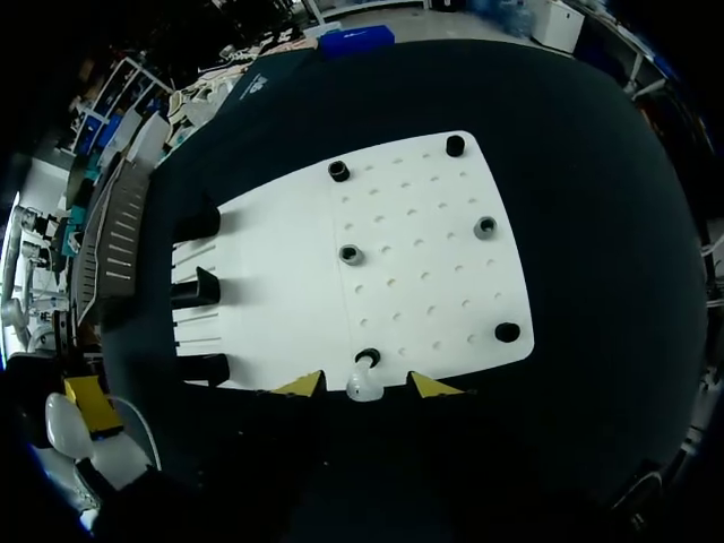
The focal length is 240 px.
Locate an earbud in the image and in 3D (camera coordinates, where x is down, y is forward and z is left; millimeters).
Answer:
[362,390], at (49, 102, 2)

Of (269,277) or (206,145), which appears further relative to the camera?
(206,145)

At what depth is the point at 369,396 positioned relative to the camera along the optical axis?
103mm

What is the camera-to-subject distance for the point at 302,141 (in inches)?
6.95

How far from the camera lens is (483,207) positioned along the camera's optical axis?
0.13 metres

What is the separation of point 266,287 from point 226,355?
0.227ft

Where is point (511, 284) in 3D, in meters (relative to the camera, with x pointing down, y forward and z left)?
(0.000, 0.121, -0.085)

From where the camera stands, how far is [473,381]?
0.13m

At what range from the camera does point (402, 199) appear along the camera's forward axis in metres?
0.14

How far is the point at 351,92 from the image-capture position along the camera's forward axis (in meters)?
0.17

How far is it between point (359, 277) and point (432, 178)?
0.08 meters

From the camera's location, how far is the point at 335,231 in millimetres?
150

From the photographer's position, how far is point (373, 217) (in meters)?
0.14

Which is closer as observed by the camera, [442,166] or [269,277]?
[442,166]

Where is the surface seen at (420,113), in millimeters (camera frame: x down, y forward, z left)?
(-139, 155, -43)

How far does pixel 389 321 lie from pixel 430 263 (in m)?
0.04

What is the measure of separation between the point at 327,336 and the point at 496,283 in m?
0.11

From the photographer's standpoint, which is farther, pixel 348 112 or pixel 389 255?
pixel 348 112
